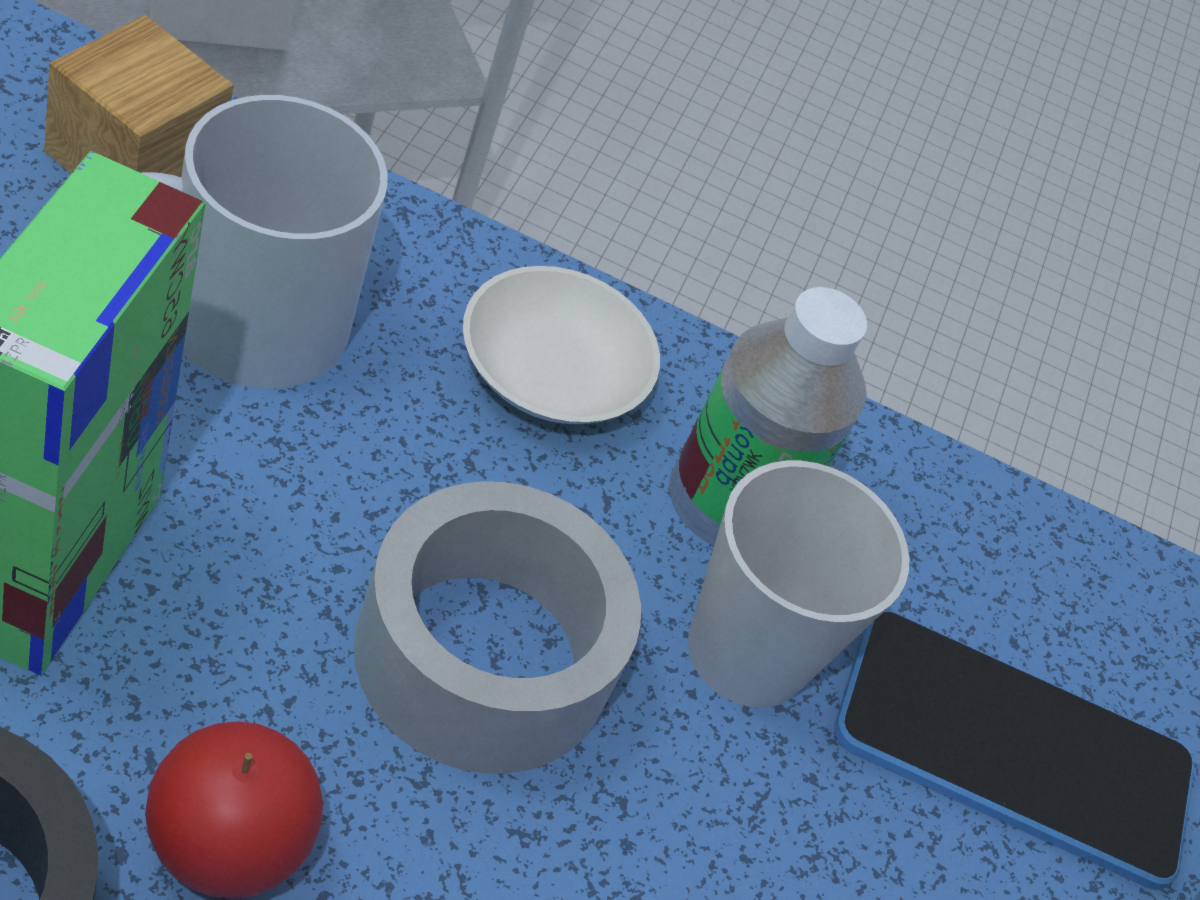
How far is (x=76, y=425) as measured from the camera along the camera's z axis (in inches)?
23.91

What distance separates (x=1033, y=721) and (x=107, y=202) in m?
0.435

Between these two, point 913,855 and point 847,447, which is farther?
point 847,447

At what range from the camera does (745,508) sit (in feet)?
2.492

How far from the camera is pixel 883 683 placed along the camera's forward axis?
0.798 metres

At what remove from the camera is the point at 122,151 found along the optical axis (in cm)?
82.5

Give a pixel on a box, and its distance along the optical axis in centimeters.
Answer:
[86, 389], 60.1 centimeters

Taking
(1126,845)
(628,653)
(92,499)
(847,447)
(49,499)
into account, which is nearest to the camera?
(49,499)

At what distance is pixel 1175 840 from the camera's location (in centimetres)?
78.8

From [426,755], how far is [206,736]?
103 mm

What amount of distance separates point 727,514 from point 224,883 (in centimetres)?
23.1

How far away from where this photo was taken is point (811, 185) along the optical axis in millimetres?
2371

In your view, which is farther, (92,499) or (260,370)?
(260,370)

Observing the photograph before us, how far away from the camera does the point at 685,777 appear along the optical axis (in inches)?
29.69

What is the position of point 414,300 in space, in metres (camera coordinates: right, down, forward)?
(-0.084, -0.068, 0.870)

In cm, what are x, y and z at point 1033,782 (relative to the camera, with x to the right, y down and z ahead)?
(17.9, 13.7, 78.7)

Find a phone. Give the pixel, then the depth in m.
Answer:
(1018, 749), 0.796 m

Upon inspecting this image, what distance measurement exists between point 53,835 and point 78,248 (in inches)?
7.48

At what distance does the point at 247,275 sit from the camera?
762 mm
